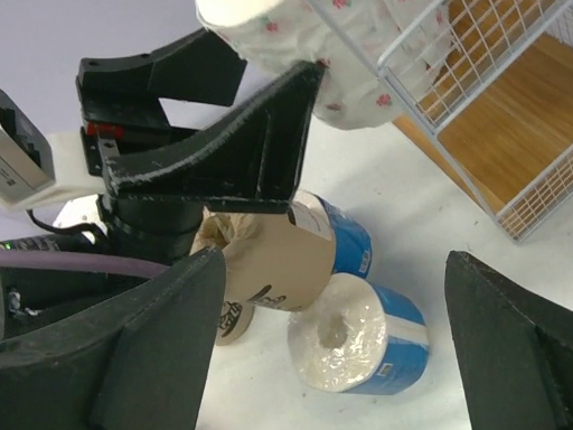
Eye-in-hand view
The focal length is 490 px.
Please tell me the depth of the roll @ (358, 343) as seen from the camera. 17.2 in
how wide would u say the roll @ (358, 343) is 5.4 in
